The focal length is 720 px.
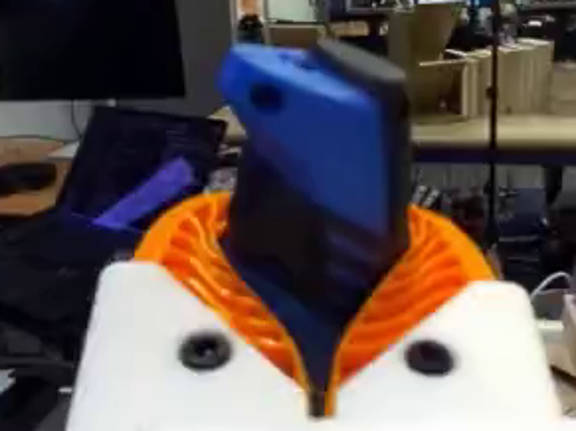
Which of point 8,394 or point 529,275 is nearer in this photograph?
point 8,394

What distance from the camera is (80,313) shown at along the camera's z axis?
0.865 m

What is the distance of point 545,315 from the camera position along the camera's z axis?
92.3 centimetres

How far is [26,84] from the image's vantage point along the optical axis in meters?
1.863

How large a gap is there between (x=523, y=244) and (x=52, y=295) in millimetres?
1961

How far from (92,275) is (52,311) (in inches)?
3.62

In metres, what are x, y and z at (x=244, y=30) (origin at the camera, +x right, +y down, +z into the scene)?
(-0.178, -0.757, 2.905)

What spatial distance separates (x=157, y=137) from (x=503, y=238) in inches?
67.88

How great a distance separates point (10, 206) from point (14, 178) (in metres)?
0.130

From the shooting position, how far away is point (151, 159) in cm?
112.5

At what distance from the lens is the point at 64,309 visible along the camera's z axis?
870mm

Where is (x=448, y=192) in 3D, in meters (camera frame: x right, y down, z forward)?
(0.591, -0.085, 2.663)

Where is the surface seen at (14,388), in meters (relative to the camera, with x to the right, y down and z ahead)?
(-0.152, 0.096, 0.415)

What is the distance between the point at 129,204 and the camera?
111.1 centimetres

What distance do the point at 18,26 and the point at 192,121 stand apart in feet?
3.092

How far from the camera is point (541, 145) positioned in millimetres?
1909

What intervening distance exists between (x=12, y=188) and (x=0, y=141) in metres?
0.514

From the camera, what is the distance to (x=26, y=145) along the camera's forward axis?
2021 mm

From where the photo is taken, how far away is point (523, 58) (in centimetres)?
209.8
